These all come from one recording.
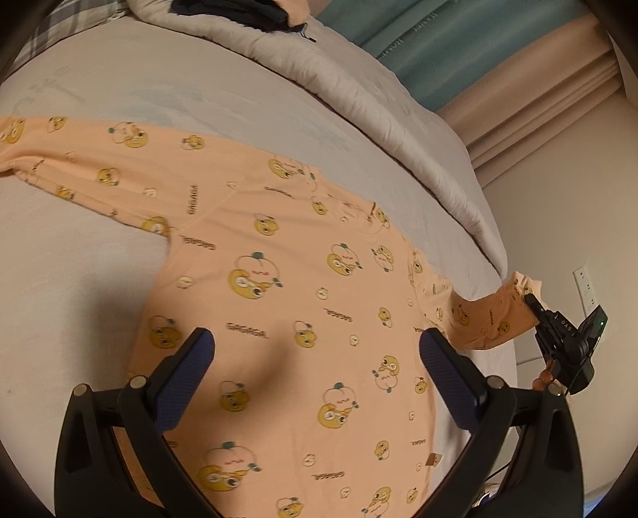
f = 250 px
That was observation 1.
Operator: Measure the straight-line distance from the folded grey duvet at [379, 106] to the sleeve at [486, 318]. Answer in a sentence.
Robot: The direct distance between the folded grey duvet at [379, 106] and the sleeve at [486, 318] works out to 480 mm.
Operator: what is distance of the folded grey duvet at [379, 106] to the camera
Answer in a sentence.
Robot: The estimated depth of the folded grey duvet at [379, 106] from the camera is 458 mm.
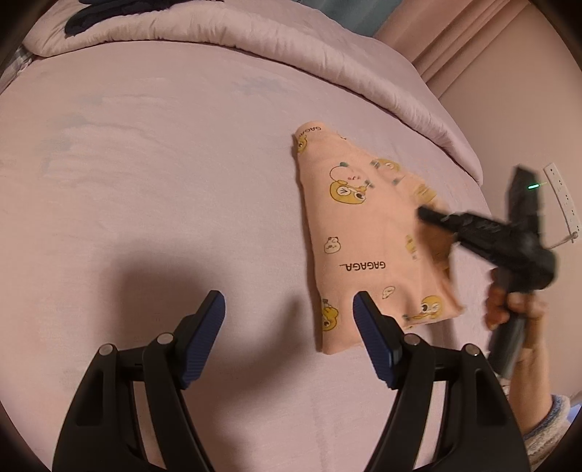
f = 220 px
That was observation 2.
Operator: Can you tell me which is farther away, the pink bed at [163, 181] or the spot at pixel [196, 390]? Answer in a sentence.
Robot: Measured from the camera, the farther of the pink bed at [163, 181] and the spot at pixel [196, 390] is the pink bed at [163, 181].
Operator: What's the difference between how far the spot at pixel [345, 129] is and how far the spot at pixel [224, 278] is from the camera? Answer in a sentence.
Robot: Relative to the spot at pixel [224, 278], the spot at pixel [345, 129] is further back by 160 mm.
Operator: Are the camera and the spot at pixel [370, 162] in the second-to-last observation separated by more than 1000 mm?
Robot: no
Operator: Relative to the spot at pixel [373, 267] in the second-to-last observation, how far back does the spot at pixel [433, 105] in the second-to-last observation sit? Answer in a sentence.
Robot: The distance from the camera to the spot at pixel [433, 105] in the second-to-last observation exceeds that to the spot at pixel [373, 267] in the second-to-last observation by 742 mm.
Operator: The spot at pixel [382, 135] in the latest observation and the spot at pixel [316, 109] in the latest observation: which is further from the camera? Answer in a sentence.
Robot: From the camera's viewpoint, the farther of the spot at pixel [382, 135] in the latest observation and the spot at pixel [316, 109] in the latest observation is the spot at pixel [382, 135] in the latest observation.
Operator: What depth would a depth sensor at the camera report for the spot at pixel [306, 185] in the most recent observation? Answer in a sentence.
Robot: The spot at pixel [306, 185] in the most recent observation appears at a camera distance of 202 mm.
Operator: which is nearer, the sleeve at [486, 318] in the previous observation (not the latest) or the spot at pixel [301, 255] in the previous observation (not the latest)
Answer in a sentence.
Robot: Between the sleeve at [486, 318] in the previous observation (not the latest) and the spot at pixel [301, 255] in the previous observation (not the latest), the one more in the foreground is the spot at pixel [301, 255] in the previous observation (not the latest).
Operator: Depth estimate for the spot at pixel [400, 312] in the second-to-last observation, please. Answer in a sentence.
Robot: Measured from the camera, the spot at pixel [400, 312] in the second-to-last observation is 292 mm away.
